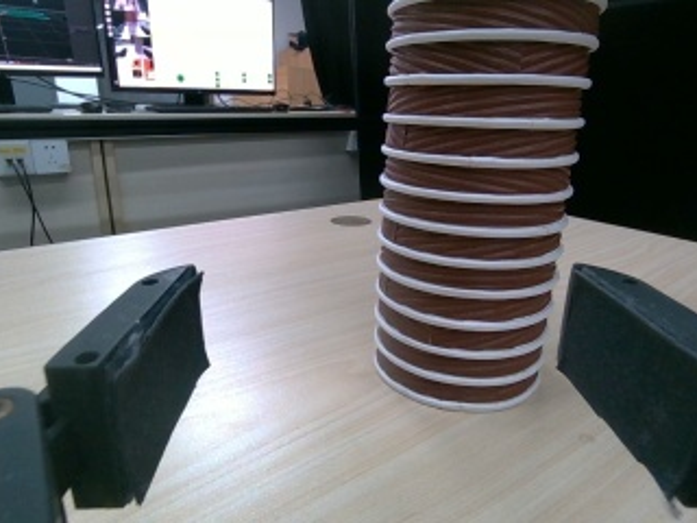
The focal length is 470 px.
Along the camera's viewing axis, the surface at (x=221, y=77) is 169 cm out.
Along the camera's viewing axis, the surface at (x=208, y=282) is 37 cm out.
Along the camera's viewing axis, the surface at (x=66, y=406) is 6 cm out.
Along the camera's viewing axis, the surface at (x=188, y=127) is 134 cm out.
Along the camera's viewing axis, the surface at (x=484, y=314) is 20 cm out.
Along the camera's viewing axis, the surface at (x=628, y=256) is 45 cm out.
